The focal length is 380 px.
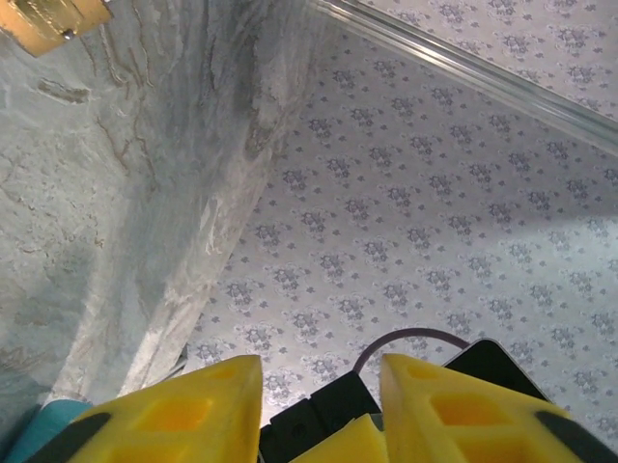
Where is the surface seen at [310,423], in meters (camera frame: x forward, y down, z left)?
(0.163, 0.083, 0.001)

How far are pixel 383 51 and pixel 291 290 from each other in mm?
516

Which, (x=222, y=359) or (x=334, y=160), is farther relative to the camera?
(x=334, y=160)

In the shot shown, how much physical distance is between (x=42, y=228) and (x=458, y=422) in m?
0.167

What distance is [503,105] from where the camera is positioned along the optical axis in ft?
2.523

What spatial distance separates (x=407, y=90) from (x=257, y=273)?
0.469 meters

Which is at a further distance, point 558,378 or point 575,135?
point 575,135

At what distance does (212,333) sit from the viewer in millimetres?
655

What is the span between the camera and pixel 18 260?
0.149m

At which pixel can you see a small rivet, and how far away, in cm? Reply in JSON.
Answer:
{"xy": [69, 34], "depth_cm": 10.4}

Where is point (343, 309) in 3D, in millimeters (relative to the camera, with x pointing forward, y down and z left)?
(681, 138, -53)

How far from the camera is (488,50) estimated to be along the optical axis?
720 mm

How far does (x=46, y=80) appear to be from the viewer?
124 mm

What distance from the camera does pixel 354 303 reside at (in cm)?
68.5

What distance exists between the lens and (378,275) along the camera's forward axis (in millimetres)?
696

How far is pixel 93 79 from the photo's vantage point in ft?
0.473

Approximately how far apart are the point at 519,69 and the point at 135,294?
0.785 m

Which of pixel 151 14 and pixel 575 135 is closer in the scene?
pixel 151 14
